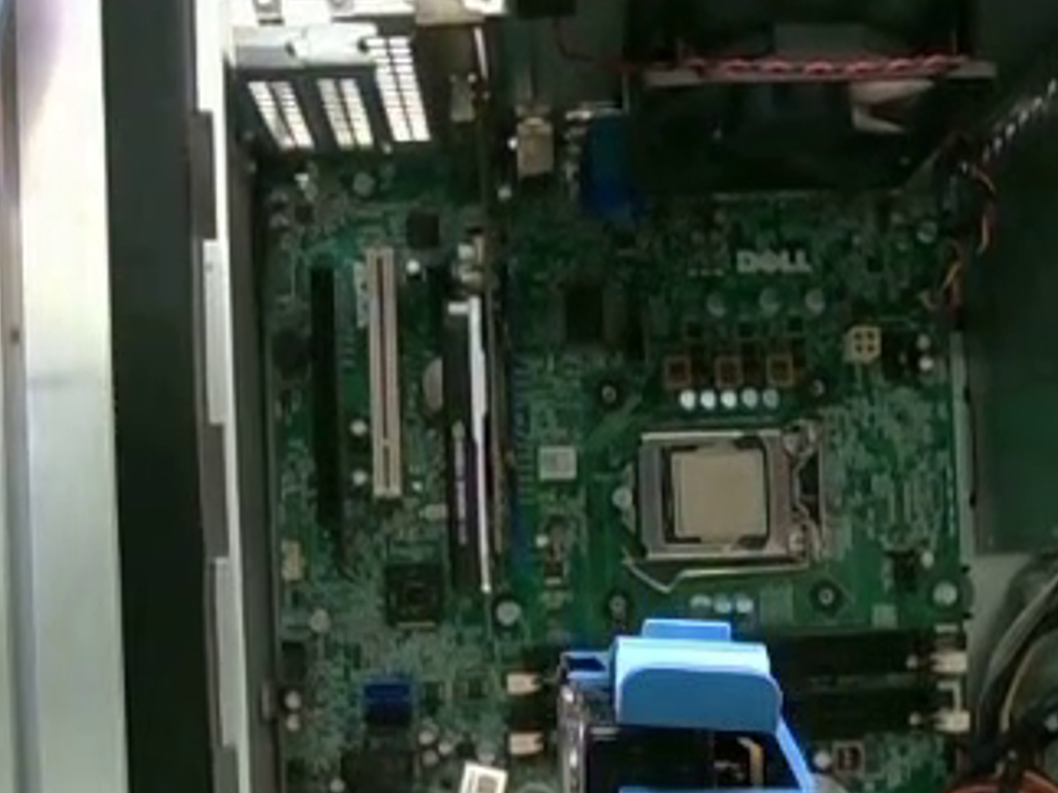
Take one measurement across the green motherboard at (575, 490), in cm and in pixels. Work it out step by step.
True span ≈ 24.3 cm
Edge pixels: (276, 487), (958, 495)
Span in the image = √((958 − 276)² + (495 − 487)²) = 682 px
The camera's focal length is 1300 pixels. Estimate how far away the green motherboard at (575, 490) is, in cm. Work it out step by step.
Distance = focal length × true span / span in the image = 1300 × 24.3 / 682 = 46.3 cm
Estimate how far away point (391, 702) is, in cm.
44.9
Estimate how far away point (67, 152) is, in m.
0.47
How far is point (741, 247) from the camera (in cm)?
46.5
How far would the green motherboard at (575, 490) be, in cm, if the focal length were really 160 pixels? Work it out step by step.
Distance = focal length × true span / span in the image = 160 × 24.3 / 682 = 5.7 cm
